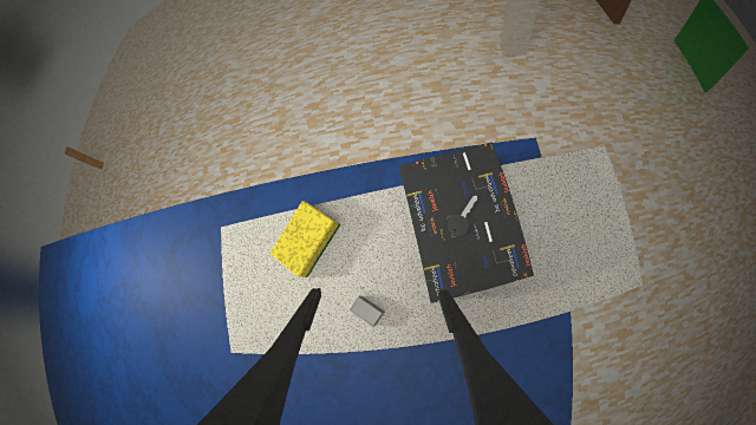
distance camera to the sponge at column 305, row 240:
38.0 centimetres.
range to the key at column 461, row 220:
31.5 centimetres.
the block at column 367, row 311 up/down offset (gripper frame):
11.7 centimetres down.
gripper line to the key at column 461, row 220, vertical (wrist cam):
0.3 centimetres up.
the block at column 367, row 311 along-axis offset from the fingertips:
14.8 centimetres.
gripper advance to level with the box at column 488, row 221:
14.0 centimetres.
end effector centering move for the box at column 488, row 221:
11.9 centimetres right / 0.3 centimetres up.
